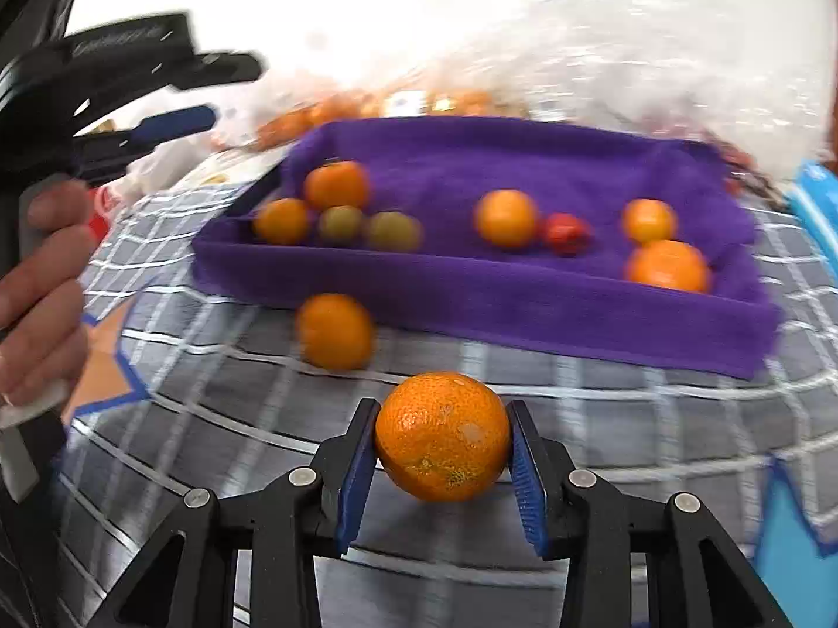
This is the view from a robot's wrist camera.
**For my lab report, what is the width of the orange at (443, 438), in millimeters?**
Around 39 mm, I'd say.

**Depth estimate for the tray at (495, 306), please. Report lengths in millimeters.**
Approximately 150 mm.

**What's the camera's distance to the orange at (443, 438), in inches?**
It's about 3.6 in away.

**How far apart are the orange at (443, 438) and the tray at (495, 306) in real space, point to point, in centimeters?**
Just about 7.2 cm.

